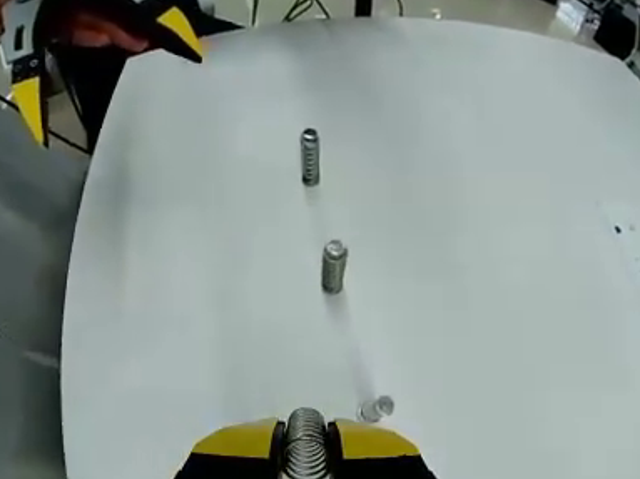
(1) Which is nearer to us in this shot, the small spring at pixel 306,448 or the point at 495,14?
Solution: The small spring at pixel 306,448.
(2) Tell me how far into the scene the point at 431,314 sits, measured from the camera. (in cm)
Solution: 25.6 centimeters.
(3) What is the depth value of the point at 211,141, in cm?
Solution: 35.6 centimeters.
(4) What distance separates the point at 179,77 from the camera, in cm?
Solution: 43.2 centimeters.
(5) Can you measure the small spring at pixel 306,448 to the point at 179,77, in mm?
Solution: 484 millimeters.
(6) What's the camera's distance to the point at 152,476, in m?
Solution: 0.186 meters.
